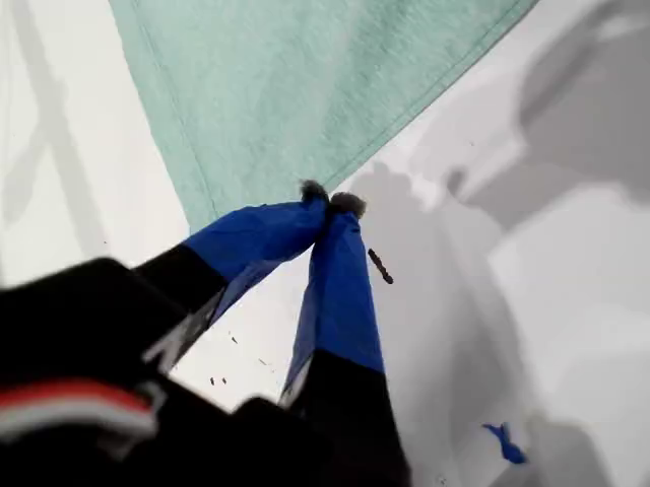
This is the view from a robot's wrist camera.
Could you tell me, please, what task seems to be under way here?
The gripper seems to be grasping or handling a piece of green fabric by its corner, perhaps to move or fold it.
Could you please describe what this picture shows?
A black gripper with blue-wrapped fingers and dark, worn tips is closed at the corner of a pale green piece of fabric on a white surface, with a small blue scrap and some dark bits of debris nearby.
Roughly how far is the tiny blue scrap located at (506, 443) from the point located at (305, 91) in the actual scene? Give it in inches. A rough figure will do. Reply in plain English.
My estimate is 6 inches.
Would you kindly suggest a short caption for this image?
Gripper at the corner of green fabric
